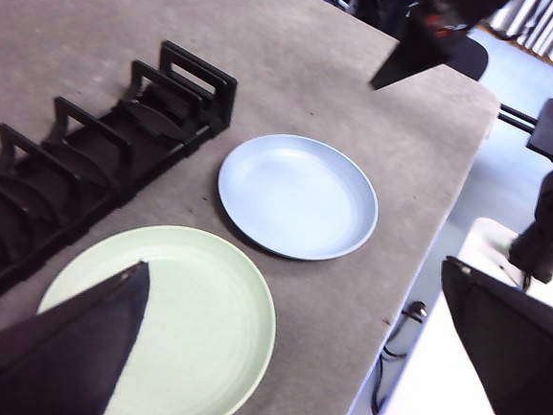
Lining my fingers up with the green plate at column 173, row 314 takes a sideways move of 11.6 cm to the left.
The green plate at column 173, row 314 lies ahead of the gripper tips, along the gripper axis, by 22.8 cm.
